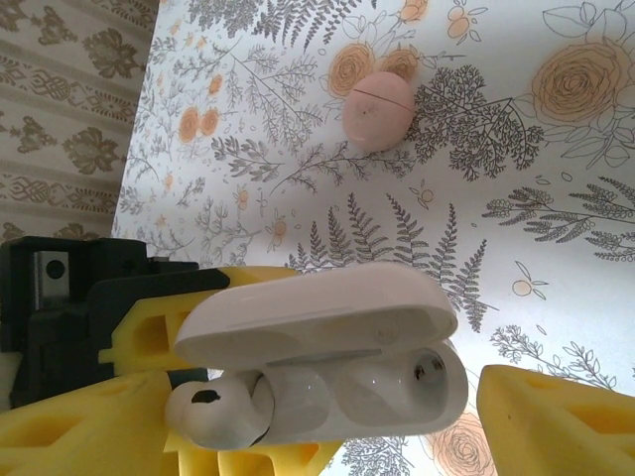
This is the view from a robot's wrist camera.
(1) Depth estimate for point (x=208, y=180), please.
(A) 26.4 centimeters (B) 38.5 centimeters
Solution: (B)
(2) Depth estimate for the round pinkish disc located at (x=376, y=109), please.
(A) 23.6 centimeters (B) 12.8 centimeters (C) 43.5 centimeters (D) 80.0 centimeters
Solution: (A)
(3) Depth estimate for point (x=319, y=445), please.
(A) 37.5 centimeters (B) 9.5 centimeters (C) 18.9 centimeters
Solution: (B)
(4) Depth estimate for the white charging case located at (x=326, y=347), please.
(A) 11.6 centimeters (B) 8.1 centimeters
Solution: (B)
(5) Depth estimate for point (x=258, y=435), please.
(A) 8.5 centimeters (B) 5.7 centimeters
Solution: (A)
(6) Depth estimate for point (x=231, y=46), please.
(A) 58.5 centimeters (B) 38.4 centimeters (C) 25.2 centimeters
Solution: (B)
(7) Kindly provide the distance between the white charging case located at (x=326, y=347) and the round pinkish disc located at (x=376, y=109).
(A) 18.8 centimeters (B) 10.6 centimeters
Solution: (A)
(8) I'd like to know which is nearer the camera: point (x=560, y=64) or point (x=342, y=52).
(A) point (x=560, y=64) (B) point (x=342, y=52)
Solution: (A)
